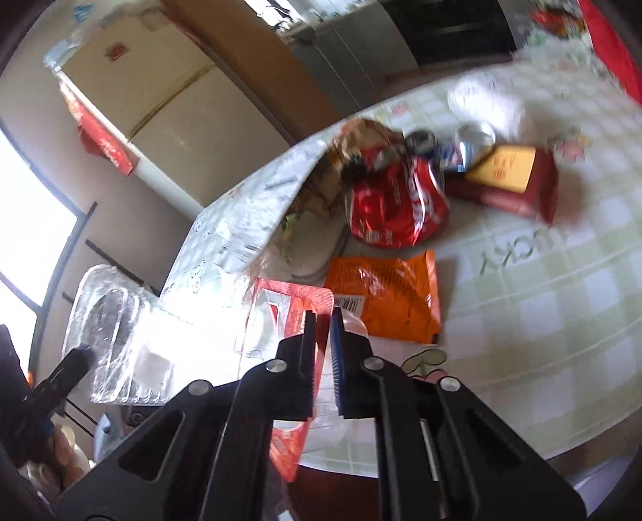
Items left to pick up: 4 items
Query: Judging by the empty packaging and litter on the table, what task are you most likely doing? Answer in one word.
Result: Cleaning
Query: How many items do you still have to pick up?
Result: I still have 4 items to pick up.
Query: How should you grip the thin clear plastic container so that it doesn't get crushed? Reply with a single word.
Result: Gently
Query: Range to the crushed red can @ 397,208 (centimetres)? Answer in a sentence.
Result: Its depth is about 20.7 cm.
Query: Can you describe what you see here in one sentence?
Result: A black gripper reaches toward a table with a green and white checked cloth, where crumpled wrappers, a crushed red can and clear plastic packaging are scattered.
